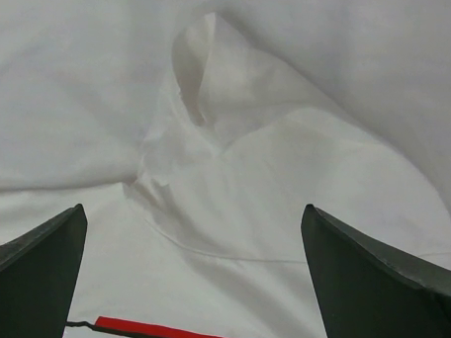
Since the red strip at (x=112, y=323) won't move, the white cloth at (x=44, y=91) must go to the right in the image to meet it.
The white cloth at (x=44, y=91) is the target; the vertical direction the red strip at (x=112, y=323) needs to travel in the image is up.
